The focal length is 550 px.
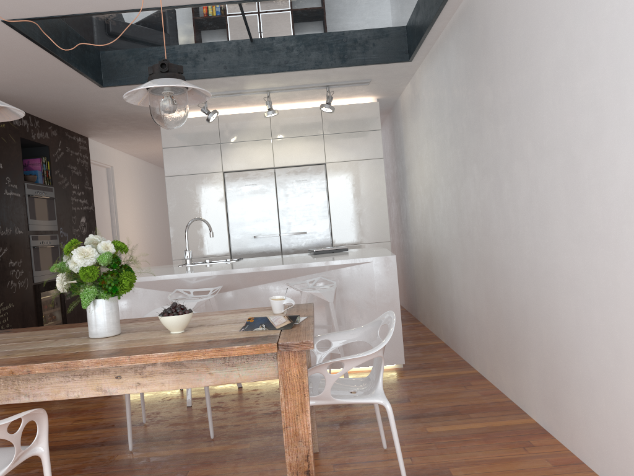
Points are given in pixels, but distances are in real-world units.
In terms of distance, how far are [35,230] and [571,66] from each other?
4.99 m

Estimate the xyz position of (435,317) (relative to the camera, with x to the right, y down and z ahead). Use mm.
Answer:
(1131, 759, 5236)

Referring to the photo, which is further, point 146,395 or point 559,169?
point 146,395

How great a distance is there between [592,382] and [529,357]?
26.4 inches

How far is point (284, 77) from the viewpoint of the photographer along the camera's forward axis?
16.3 ft

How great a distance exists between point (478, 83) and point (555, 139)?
3.59 feet

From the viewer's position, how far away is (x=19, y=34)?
11.4 ft

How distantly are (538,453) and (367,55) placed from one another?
3460mm

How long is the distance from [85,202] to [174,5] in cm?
405

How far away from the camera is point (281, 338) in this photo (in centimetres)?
199

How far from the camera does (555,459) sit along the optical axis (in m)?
2.46

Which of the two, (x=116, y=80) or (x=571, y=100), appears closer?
(x=571, y=100)

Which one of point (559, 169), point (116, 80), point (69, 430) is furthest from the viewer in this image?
point (116, 80)

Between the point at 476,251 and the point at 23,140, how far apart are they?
14.6 ft

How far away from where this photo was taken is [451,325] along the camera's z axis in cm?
464

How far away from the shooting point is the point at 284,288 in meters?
4.16

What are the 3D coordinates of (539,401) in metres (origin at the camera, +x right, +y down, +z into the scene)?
(1.15, 0.85, 2.85)

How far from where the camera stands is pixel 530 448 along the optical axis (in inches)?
102

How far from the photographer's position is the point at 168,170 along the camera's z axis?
19.6 feet

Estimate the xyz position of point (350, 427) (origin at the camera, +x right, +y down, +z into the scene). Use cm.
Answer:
(18, 106, 306)

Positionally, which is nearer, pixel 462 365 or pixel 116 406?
pixel 116 406

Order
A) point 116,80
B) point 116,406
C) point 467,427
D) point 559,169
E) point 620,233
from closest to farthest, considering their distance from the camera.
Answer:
point 620,233
point 559,169
point 467,427
point 116,406
point 116,80

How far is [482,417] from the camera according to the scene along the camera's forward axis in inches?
120
